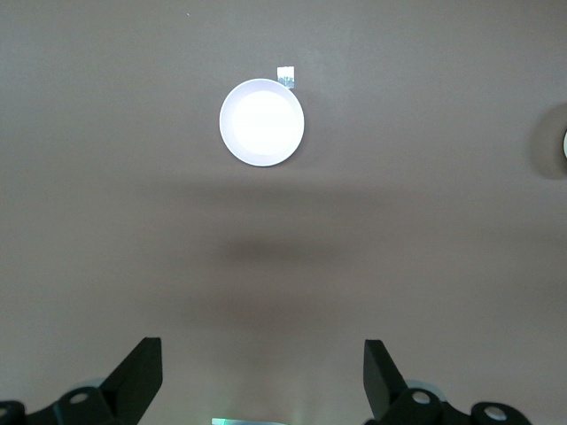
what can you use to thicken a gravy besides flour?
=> cornstarch mixed with cold water
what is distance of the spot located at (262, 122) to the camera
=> 51.9 cm
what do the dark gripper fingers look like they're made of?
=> black plastic or metal
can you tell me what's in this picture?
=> a round white dish sits on a plain greyish-brown surface next to a small shiny tag, with black gripper fingers at the bottom and part of another pale object at the right edge.
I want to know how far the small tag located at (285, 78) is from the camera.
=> 50.4 cm
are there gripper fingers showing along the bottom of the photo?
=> yes, two black ones poke in from the bottom corners.
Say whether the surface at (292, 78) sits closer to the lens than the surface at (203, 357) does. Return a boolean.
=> true
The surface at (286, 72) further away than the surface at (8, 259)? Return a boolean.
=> false
